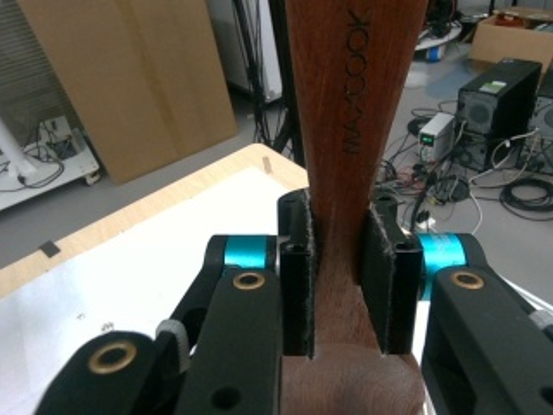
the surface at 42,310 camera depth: 53.8 centimeters
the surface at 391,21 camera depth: 6.0 centimeters
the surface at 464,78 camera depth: 235.7 centimeters
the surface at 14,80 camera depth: 212.1 centimeters
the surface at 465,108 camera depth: 151.1 centimeters
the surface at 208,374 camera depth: 4.8 centimeters
